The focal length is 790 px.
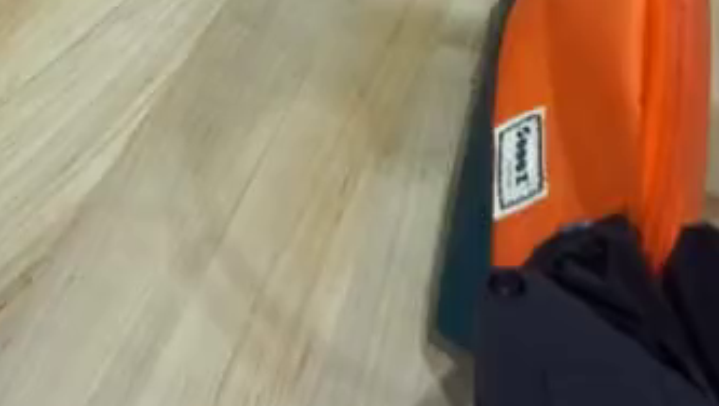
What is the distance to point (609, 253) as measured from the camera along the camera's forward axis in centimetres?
14.8

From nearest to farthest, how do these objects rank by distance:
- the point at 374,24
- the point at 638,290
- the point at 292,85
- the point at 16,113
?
the point at 638,290, the point at 16,113, the point at 292,85, the point at 374,24

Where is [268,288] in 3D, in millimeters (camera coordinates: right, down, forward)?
(-28, 27, 258)

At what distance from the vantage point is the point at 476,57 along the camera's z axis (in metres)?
0.347

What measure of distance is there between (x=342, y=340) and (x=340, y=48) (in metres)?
0.139

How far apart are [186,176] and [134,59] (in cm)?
6.2

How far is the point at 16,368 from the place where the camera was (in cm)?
23.2

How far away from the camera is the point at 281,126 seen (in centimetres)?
30.4

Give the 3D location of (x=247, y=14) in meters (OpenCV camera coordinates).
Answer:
(-0.047, -0.081, 0.342)

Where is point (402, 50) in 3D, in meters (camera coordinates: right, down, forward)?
(0.019, -0.067, 0.342)

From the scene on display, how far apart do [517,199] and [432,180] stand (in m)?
0.063

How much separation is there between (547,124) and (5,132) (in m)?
0.183

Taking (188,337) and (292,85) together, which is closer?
(188,337)

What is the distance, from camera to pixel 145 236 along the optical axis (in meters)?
0.264

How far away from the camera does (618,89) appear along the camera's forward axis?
21.9 centimetres

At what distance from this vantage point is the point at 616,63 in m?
0.224

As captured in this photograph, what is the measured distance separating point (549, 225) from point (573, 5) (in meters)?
0.083

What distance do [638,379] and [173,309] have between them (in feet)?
0.551

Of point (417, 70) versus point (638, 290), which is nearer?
point (638, 290)

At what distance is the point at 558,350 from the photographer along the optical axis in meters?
0.119

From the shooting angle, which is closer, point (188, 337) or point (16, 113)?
point (188, 337)

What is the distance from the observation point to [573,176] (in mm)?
225

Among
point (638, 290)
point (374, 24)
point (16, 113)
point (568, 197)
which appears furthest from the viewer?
point (374, 24)
